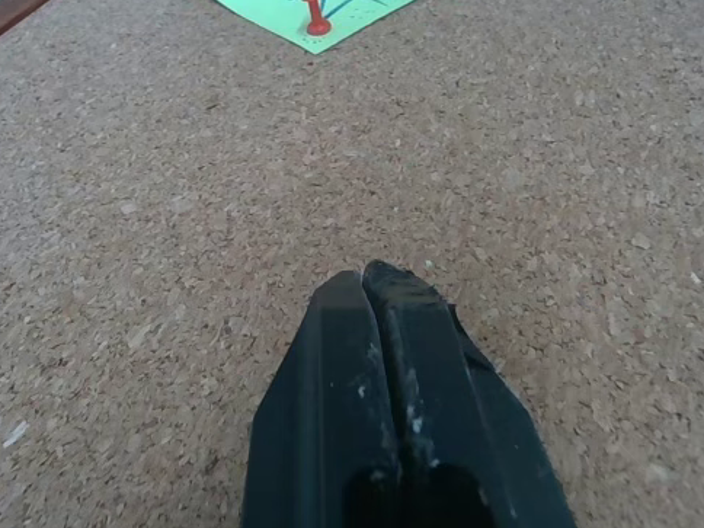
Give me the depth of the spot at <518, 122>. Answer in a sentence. The distance from the camera to the spot at <518, 122> is 13.9 centimetres.
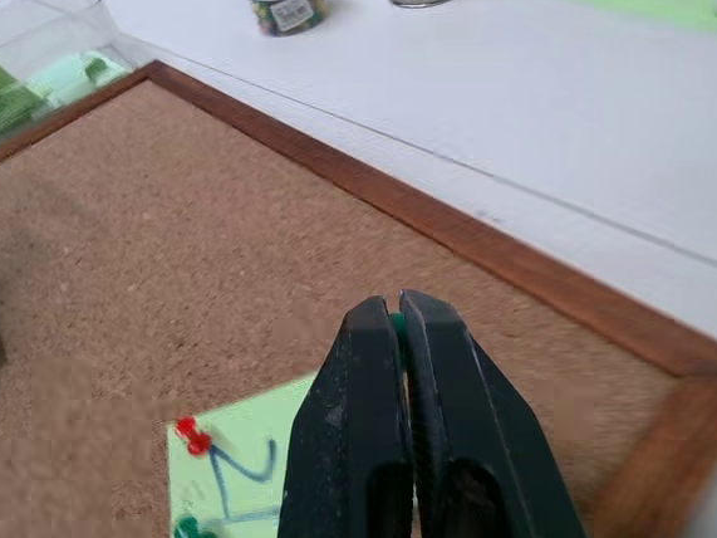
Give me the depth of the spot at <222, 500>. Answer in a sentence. The distance from the camera to the spot at <222, 500> is 14.9 centimetres.
